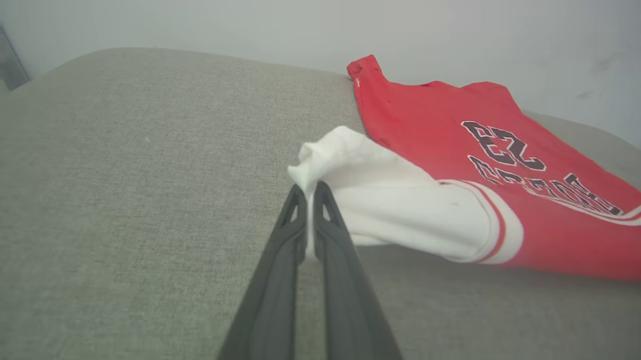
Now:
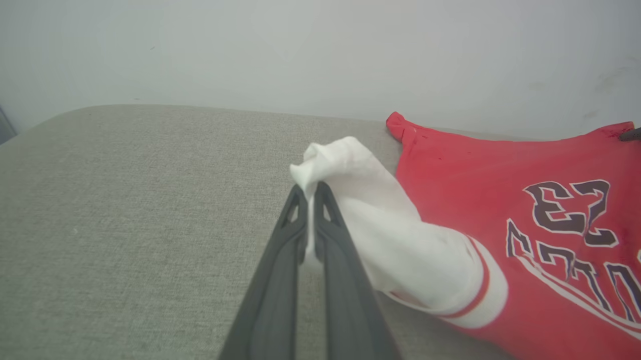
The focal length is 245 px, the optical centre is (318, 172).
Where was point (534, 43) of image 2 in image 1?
[542, 21]
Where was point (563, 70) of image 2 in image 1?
[565, 49]
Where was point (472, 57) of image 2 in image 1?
[483, 29]
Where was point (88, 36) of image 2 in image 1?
out of view
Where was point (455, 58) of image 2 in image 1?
[467, 29]
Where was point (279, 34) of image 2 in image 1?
out of view
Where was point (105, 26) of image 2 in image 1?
out of view
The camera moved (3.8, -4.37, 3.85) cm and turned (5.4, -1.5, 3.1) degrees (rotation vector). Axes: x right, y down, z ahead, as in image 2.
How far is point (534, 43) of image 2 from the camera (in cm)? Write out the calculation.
Match in image 1: (542, 21)
Lens distortion: too large to triangulate
Estimated depth ~ 49.4 cm
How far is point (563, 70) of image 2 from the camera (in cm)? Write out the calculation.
Match in image 1: (565, 49)
Lens distortion: too large to triangulate
Estimated depth ~ 52.9 cm
